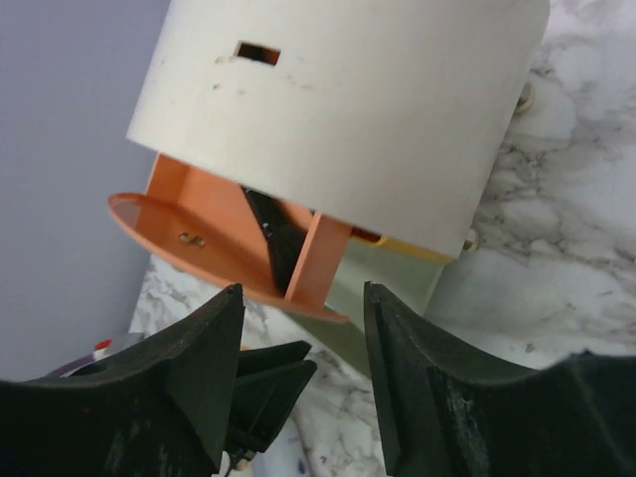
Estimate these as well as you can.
[request] Ranking the spot at pixel [44, 200] and the spot at pixel [505, 202] by distance from the camera, which comes out farther?
a) the spot at pixel [44, 200]
b) the spot at pixel [505, 202]
[reply] a
[request] From the viewpoint of this shot, is the spot at pixel [283, 42] under 300 mm away?
a) Yes
b) No
[reply] a
[request] Range to the spot at pixel [249, 106]?
a) 245 mm
b) 170 mm
c) 352 mm
d) 118 mm
[reply] b
